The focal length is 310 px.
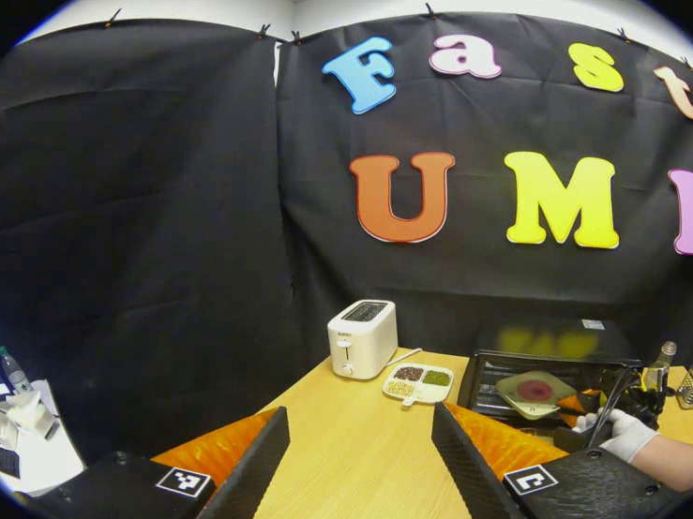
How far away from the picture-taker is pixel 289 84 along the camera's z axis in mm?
869

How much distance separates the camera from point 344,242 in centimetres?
93.4

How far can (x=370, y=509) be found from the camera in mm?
290

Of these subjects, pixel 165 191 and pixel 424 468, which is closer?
pixel 424 468

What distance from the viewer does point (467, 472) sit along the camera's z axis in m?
0.078

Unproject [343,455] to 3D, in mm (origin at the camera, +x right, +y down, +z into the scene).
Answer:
(-11, 389, 421)

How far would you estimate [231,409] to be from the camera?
2.627 feet

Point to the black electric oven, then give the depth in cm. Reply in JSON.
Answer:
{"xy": [559, 344], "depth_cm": 40.6}

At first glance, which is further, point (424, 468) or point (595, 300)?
point (595, 300)

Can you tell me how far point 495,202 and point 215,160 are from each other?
779 mm

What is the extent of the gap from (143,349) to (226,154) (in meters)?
0.642

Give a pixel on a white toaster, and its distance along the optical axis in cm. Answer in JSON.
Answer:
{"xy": [362, 337], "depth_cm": 64.1}

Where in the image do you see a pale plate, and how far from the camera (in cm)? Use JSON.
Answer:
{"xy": [535, 392], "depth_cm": 42.2}

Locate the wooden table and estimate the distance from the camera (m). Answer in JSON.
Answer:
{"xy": [367, 503], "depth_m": 0.303}

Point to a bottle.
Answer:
(660, 366)

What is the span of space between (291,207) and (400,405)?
0.726 m

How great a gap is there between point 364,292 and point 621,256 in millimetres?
797

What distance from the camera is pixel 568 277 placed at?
0.648 m

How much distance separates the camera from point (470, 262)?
2.552 ft

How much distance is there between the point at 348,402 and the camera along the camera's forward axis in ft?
1.908

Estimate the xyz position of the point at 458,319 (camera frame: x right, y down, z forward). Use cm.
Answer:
(32.4, 19.6, 81.0)
